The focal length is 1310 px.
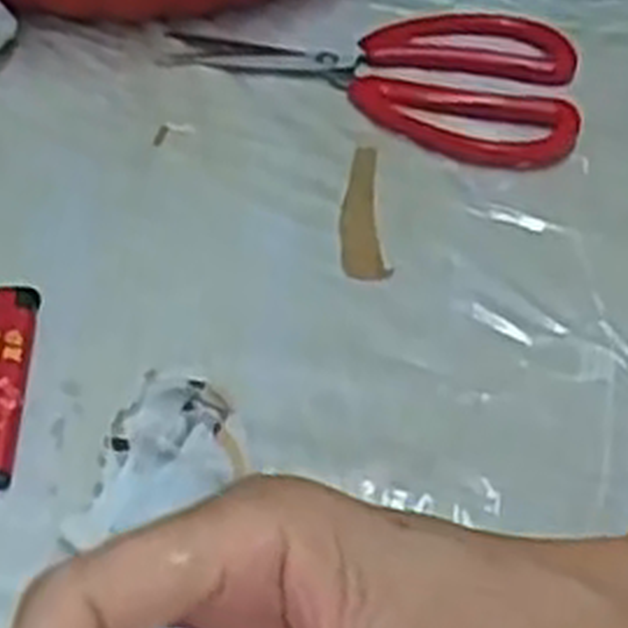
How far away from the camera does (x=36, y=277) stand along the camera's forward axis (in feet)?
1.422

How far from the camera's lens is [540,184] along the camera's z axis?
0.499 metres

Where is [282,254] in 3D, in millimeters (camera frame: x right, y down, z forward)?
(-11, -21, 458)

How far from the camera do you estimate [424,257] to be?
464 mm

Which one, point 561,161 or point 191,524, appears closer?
point 191,524

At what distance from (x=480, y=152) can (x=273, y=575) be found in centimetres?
30.8

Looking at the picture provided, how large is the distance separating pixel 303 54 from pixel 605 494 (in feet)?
0.770

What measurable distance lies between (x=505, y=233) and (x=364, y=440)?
114mm

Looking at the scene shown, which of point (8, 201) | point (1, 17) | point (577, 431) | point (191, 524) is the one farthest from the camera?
point (1, 17)

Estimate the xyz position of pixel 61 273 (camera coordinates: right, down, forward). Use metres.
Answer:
(-0.085, -0.014, 0.436)

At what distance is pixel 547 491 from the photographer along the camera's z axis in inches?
15.61

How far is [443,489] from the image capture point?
15.49 inches

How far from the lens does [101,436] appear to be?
1.275 ft

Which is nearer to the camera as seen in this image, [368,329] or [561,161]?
[368,329]

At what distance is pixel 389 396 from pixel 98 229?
122 mm

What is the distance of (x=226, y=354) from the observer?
1.377 feet

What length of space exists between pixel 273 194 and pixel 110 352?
4.09 inches

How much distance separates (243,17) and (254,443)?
0.242 m

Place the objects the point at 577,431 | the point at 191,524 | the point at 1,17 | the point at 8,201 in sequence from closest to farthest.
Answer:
the point at 191,524 < the point at 577,431 < the point at 8,201 < the point at 1,17

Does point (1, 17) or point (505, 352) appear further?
point (1, 17)

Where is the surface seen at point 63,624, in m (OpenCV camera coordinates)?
(-0.041, 0.051, 0.213)

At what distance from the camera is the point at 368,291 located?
17.67 inches

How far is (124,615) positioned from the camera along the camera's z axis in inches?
8.66
